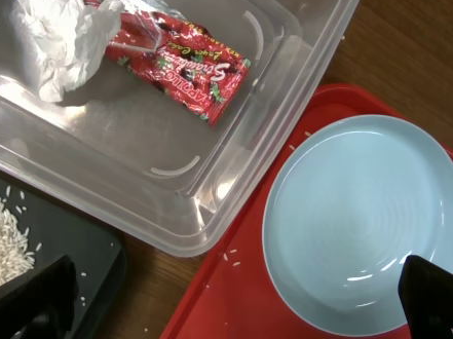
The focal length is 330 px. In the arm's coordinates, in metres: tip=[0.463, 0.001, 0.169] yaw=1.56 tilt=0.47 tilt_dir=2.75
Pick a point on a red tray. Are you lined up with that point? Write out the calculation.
Red tray: at (232, 307)
Where the gripper would land: (212, 217)
Gap right in the picture ≈ 0.027 m
Gap up in the picture ≈ -0.098 m
Picture right, in the arm's axes = (cos(yaw), sin(yaw)) = (cos(1.56), sin(1.56)) = (0.011, 1.000)
Picture up, in the arm's axes = (-sin(yaw), cos(yaw)) = (-1.000, 0.011)
Move = gap right × picture right + gap up × picture up = 0.027 × (0.011, 1.000) + (-0.098) × (-1.000, 0.011) = (0.098, 0.026) m
Target = tip + move = (0.463, 0.001) + (0.098, 0.026) = (0.561, 0.027) m
Length of the move = √(0.098² + 0.026²) = 0.101 m
Lined up (within 0.02 m)? 0.101 ≥ 0.02, so no
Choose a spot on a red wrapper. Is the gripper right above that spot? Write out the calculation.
Red wrapper: at (165, 49)
Where the gripper would land: (212, 217)
Gap right in the picture ≈ -0.025 m
Gap up in the picture ≈ 0.105 m
Picture right, in the arm's axes = (cos(yaw), sin(yaw)) = (cos(1.56), sin(1.56)) = (0.011, 1.000)
Picture up, in the arm's axes = (-sin(yaw), cos(yaw)) = (-1.000, 0.011)
Move = gap right × picture right + gap up × picture up = -0.025 × (0.011, 1.000) + 0.105 × (-1.000, 0.011) = (-0.105, -0.024) m
Target = tip + move = (0.463, 0.001) + (-0.105, -0.024) = (0.358, -0.023) m
Length of the move = √((-0.105)² + (-0.024)²) = 0.108 m
Lined up (within 0.02 m)? 0.108 ≥ 0.02, so no
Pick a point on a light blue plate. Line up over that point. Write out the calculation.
Light blue plate: at (367, 204)
Where the gripper would land: (212, 217)
Gap right in the picture ≈ 0.147 m
Gap up in the picture ≈ -0.014 m (measured in the arm's xy plane; from this camera angle, the point appears above the landing spot)
Picture right, in the arm's axes = (cos(yaw), sin(yaw)) = (cos(1.56), sin(1.56)) = (0.011, 1.000)
Picture up, in the arm's axes = (-sin(yaw), cos(yaw)) = (-1.000, 0.011)
Move = gap right × picture right + gap up × picture up = 0.147 × (0.011, 1.000) + (-0.014) × (-1.000, 0.011) = (0.016, 0.147) m
Target = tip + move = (0.463, 0.001) + (0.016, 0.147) = (0.479, 0.148) m
Length of the move = √(0.016² + 0.147²) = 0.148 m
Already lined up (within 0.02 m)? 0.148 ≥ 0.02, so no
